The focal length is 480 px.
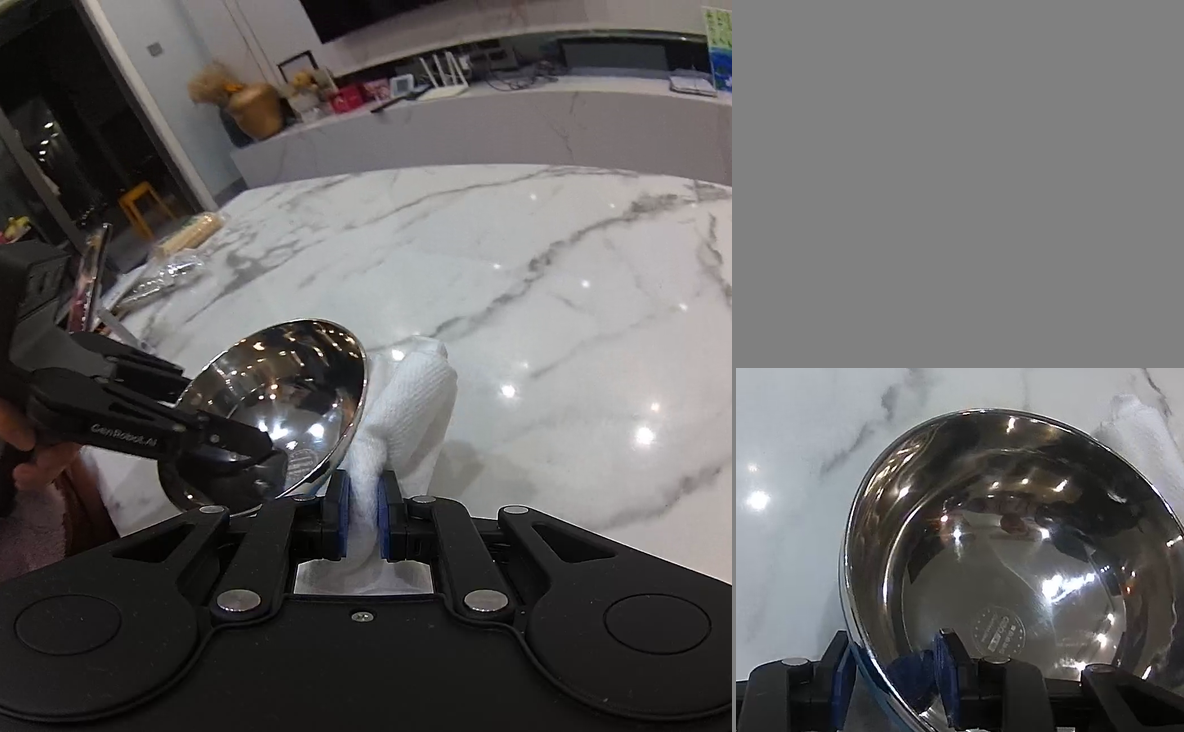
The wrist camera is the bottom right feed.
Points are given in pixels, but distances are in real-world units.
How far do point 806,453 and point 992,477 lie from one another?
0.312 feet

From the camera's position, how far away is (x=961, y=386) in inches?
10.89

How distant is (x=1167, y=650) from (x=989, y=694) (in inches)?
3.73

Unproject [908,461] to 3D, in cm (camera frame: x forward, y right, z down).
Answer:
(16.1, -1.7, -3.0)

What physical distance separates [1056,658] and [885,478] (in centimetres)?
9.3

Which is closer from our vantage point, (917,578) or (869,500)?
(869,500)

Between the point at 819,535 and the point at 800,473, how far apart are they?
35 millimetres

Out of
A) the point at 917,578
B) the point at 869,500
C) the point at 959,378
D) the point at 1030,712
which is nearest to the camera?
the point at 1030,712

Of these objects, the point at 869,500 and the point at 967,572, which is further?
the point at 967,572

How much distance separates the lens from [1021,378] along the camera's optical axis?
30.1 centimetres

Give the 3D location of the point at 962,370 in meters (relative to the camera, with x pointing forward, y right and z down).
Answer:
(0.285, 0.003, -0.112)

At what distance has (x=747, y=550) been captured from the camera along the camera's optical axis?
18.5 centimetres

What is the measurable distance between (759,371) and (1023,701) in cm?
23.3

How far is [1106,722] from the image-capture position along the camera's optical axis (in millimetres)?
78

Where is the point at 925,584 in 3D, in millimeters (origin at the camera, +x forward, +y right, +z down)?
(174, -12, 13)

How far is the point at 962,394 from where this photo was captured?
0.896ft

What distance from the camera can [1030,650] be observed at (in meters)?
0.178

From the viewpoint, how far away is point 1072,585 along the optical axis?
0.622 feet

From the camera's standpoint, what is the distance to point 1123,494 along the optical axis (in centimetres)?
18.0

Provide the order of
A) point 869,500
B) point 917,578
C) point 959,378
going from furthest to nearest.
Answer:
point 959,378 > point 917,578 > point 869,500

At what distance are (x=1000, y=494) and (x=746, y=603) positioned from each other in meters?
0.110

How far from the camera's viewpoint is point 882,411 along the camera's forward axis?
0.247 m

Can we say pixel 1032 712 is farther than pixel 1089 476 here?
No
